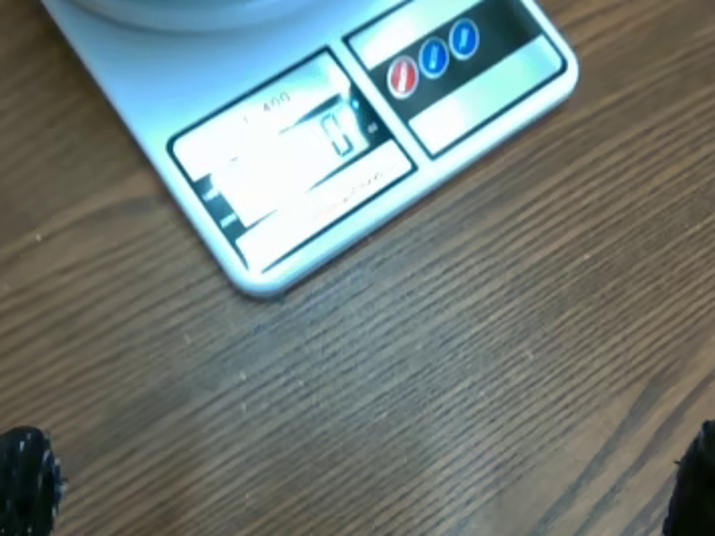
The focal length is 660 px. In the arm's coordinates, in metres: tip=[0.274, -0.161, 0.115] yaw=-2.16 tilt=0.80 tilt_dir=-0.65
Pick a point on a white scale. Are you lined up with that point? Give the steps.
White scale: pixel (315, 91)
Where the gripper would land if it went straight down: (352, 468)
Gap right in the picture ≈ -0.017 m
Gap up in the picture ≈ 0.124 m
Picture right, in the arm's axes = (cos(yaw), sin(yaw)) = (cos(-2.16), sin(-2.16)) = (-0.556, -0.831)
Picture up, in the arm's axes = (-sin(yaw), cos(yaw)) = (0.831, -0.556)
Move = gap right × picture right + gap up × picture up = -0.017 × (-0.556, -0.831) + 0.124 × (0.831, -0.556) = (0.112, -0.055) m
Goal = tip + move = (0.274, -0.161) + (0.112, -0.055) = (0.386, -0.216) m
Distance to move = √(0.112² + (-0.055)²) = 0.125 m
Lined up (within 0.02 m)? 0.125 ≥ 0.02, so no
